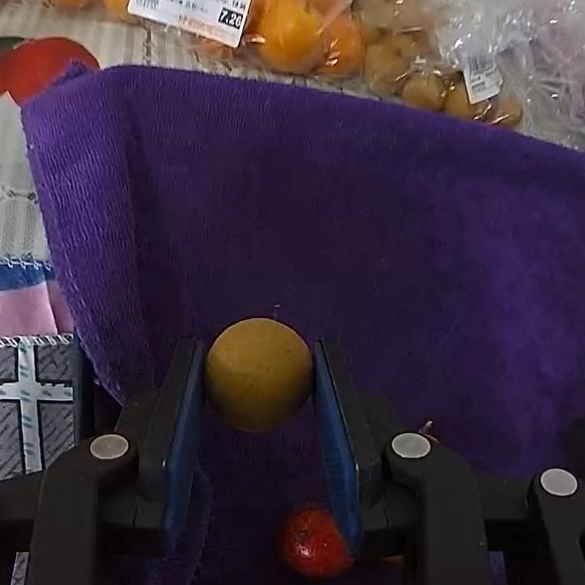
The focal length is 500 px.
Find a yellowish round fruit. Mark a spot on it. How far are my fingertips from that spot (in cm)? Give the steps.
Where the fingertips would meet: at (256, 356), depth ≈ 13.1 cm
Yellowish round fruit: at (258, 370), depth ≈ 10.6 cm
Forward = object depth − fingertip depth = 10.6 − 13.1 = -2.5 cm
Right of the fingertips ≈ 0.1 cm
Down from the fingertips ≈ -0.3 cm
Distance = √(forward² + right² + down²) = √((-2.5)² + 0.1² + (-0.3)²) = 2.5 cm
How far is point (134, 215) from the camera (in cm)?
13.8
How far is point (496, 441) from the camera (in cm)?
16.2
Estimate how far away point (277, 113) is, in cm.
17.2
